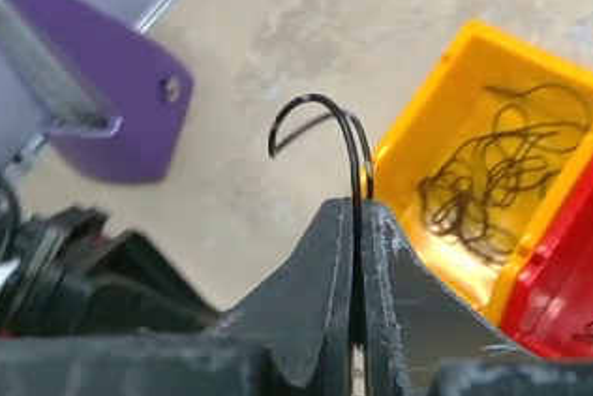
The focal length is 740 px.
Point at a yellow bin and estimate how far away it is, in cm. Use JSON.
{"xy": [503, 126], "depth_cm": 53.5}
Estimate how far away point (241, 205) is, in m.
0.582
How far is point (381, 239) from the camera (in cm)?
11.6
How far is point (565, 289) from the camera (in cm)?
48.3
